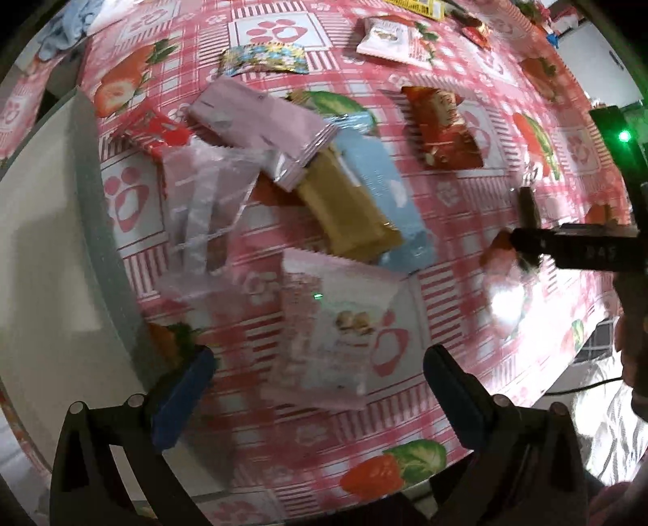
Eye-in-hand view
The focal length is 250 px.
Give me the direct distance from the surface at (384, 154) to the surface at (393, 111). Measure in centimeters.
4.0 cm.
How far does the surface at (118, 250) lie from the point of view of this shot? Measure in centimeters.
11.2 cm.
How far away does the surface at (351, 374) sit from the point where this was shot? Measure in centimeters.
13.1 cm.
